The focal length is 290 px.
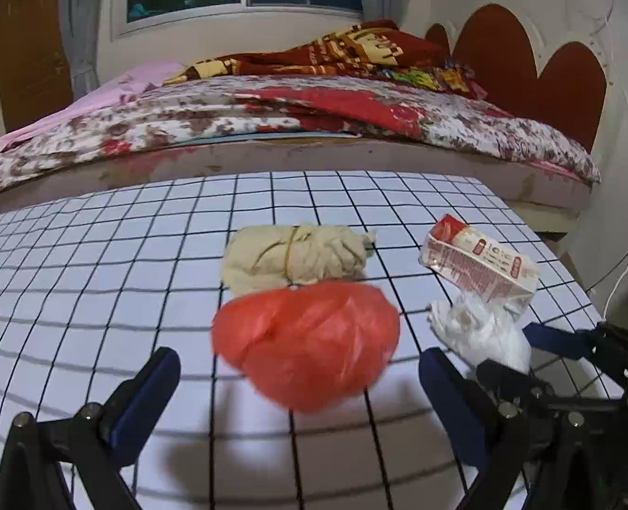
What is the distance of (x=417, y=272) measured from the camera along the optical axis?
241mm

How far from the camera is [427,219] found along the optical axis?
0.310 metres

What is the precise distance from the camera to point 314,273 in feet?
0.679

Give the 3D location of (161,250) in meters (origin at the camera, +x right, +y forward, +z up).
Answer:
(-0.145, 0.246, 0.005)

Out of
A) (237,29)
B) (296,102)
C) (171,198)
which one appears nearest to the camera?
(171,198)

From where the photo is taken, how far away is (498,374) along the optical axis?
0.128 metres

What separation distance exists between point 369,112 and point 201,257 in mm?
367

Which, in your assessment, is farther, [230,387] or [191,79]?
[191,79]

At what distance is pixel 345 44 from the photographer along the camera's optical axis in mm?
1150

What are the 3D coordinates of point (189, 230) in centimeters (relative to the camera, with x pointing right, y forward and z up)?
(-12.6, 27.1, 2.5)

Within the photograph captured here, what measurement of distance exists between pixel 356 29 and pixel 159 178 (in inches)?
57.41

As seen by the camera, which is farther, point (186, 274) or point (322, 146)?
point (322, 146)

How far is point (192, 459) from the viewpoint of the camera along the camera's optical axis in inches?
4.53

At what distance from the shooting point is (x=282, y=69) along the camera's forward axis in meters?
1.017

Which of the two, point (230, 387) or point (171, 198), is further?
point (171, 198)

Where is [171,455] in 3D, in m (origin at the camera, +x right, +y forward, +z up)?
(-0.077, 0.114, -0.110)

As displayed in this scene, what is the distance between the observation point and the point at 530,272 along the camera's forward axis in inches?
7.74

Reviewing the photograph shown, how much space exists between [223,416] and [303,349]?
68 millimetres

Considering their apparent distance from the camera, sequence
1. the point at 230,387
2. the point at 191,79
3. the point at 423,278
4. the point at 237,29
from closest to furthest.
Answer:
the point at 230,387
the point at 423,278
the point at 191,79
the point at 237,29

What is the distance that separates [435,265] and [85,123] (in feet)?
1.869

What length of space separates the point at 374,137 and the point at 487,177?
28.0cm

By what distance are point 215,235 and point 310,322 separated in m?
0.174

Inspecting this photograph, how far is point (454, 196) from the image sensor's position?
368 millimetres
